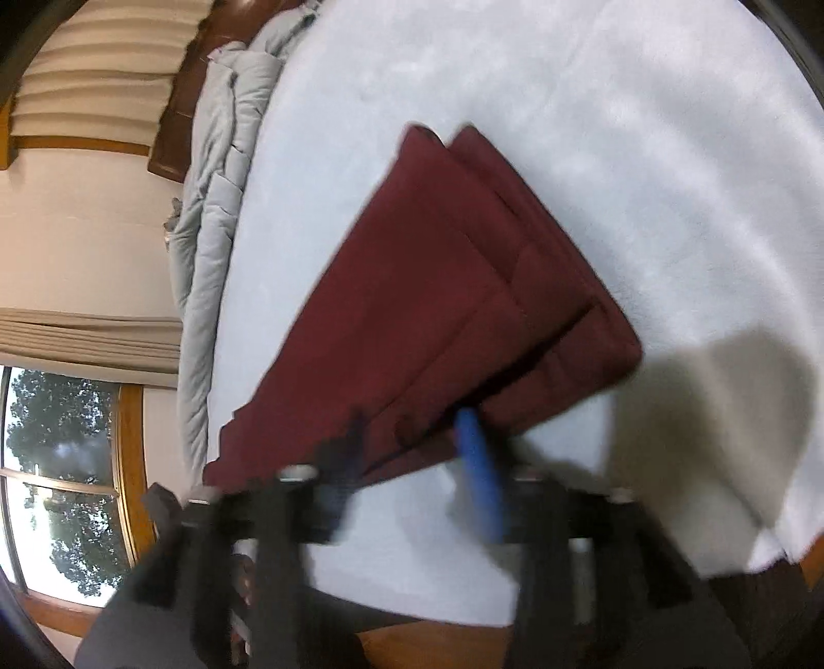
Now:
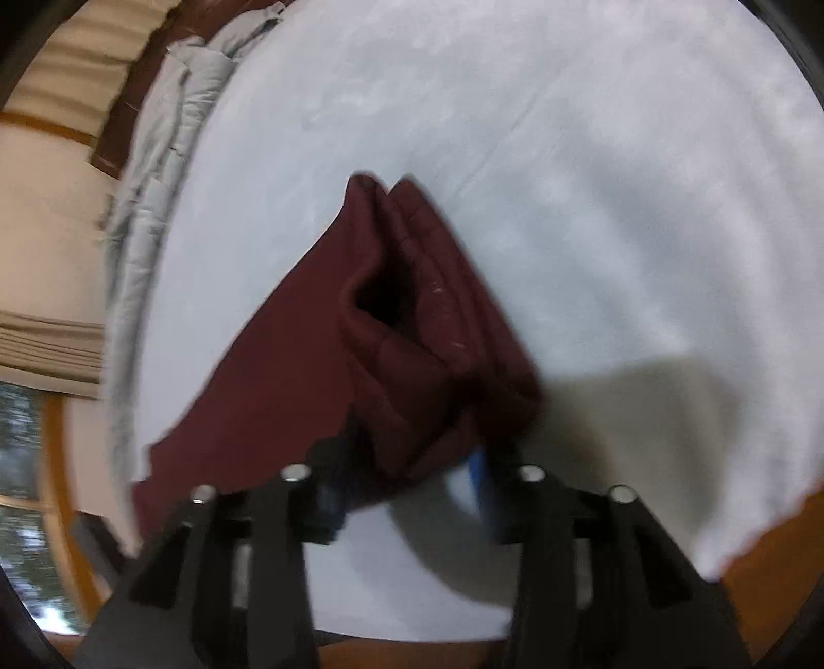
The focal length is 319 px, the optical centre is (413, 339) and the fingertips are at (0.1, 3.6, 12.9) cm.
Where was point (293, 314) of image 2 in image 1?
[365, 267]
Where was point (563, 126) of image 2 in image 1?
[617, 54]
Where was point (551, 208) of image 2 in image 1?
[621, 128]
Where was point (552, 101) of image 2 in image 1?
[602, 33]
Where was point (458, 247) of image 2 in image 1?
[526, 179]
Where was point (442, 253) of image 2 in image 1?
[509, 187]
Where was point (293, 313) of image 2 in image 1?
[365, 266]
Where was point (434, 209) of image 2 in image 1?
[496, 145]
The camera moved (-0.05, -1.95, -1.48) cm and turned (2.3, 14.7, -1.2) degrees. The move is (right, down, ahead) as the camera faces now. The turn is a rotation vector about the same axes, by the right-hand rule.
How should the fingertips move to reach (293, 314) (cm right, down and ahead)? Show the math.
In image 1: (365, 267)
Lens distortion: small
Without the rotation = (365, 267) rotated by (-2.3, -14.7, 1.2) degrees = (278, 274)
Parallax in y = 274 − 314 = -40 px
Pixels from centre = 274 − 339 = -65 px
Depth = (focal length × move down − pixels from centre × move ahead) ÷ parallax = (319 × (-1.95) − (-65) × (-1.48)) ÷ (-40) = (-622.05 − 96.2) ÷ (-40) = -718.25 ÷ (-40) = 18.0 cm
Right of the camera ≈ -7.2 cm
Down from the camera ≈ -1.5 cm
Offset = (right, down, depth) − fingertips = (-7.2, -1.5, 18.0) − (0.1, 3.6, 12.9) = (-7.3, -5.1, 5.1) cm
Between the fingers? no
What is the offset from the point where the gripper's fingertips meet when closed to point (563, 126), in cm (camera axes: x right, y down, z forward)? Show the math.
In image 1: (617, 54)
Lens distortion: too large to triangulate
Estimated depth ≈ 11.2 cm
Right of the camera ≈ 7.0 cm
Down from the camera ≈ -10.0 cm
Offset = (right, down, depth) − fingertips = (7.0, -10.0, 11.2) − (0.1, 3.6, 12.9) = (6.9, -13.6, -1.7) cm
Between the fingers? no
